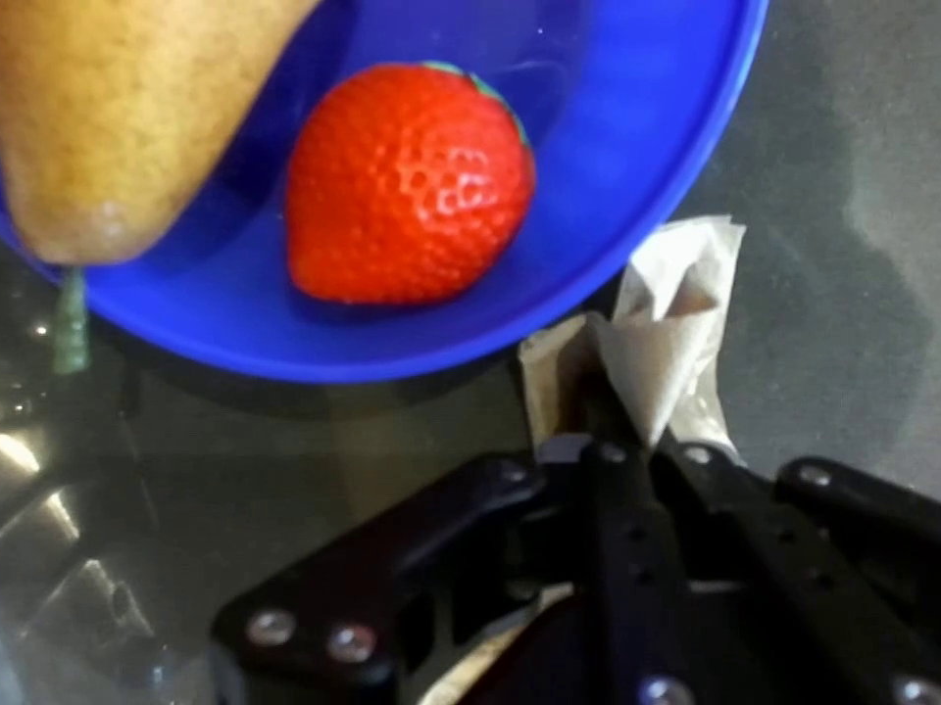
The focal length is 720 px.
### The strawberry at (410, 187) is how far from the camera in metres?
0.114 m

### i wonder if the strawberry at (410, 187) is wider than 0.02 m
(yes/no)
yes

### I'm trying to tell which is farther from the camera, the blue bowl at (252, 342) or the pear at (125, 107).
the blue bowl

